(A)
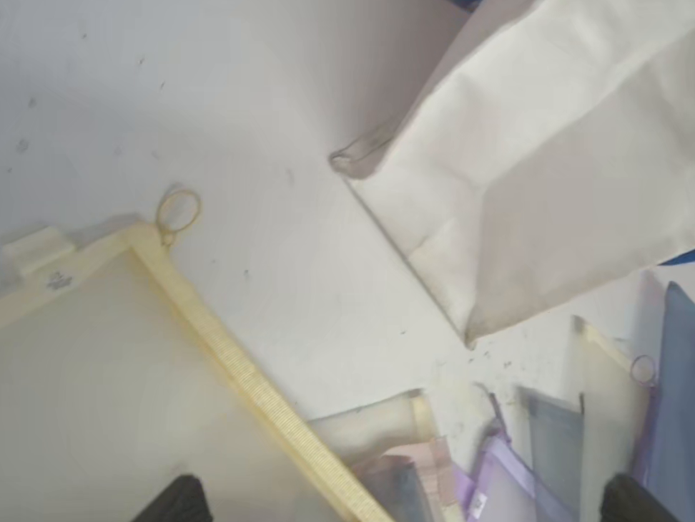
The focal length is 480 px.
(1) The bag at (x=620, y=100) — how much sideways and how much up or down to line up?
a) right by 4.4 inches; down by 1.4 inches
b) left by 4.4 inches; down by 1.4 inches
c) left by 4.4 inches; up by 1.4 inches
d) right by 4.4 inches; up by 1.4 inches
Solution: d)
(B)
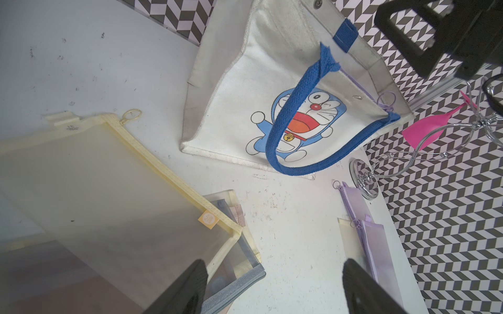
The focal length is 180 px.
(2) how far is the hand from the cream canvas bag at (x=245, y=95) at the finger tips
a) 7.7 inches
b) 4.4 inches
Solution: a)
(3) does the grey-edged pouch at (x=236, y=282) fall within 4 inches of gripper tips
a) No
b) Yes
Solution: a)
